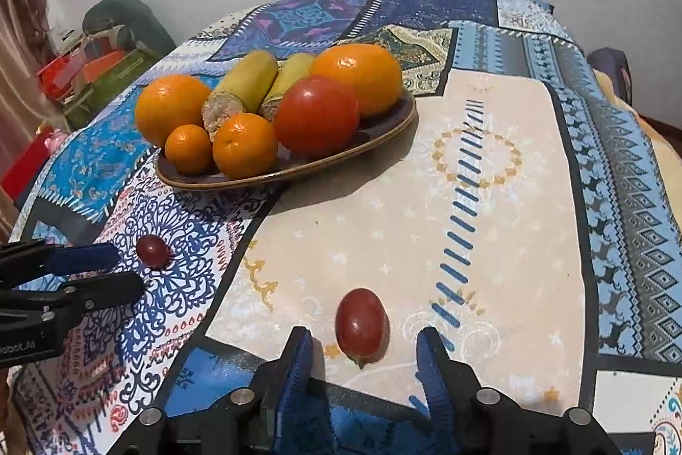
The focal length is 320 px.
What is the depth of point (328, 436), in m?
0.102
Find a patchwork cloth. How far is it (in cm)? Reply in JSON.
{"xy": [516, 225], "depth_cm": 14.2}
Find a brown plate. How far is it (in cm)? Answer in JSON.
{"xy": [392, 123], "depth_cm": 18.2}
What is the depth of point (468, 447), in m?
0.062
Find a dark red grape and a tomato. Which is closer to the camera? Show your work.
Dark red grape: at (360, 324), depth ≈ 11.5 cm
Tomato: at (318, 112), depth ≈ 14.8 cm
Depths: 11.5 < 14.8
Answer: dark red grape
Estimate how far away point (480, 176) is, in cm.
16.2
